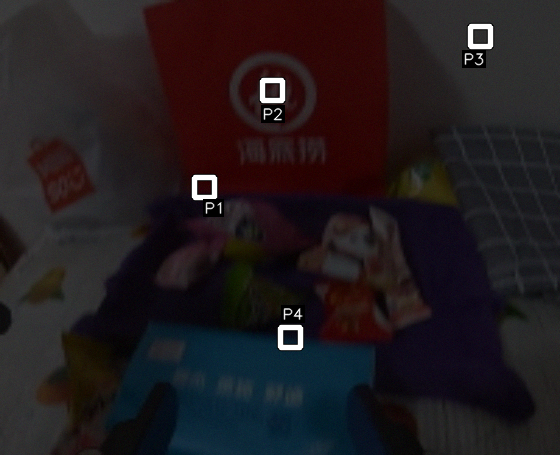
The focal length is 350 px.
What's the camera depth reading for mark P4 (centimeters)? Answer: 27.0
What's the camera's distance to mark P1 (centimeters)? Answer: 41.5
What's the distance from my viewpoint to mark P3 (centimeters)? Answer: 34.0
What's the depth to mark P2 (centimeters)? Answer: 32.9
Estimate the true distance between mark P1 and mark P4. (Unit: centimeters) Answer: 22.3
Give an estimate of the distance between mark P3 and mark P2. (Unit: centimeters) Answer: 27.9
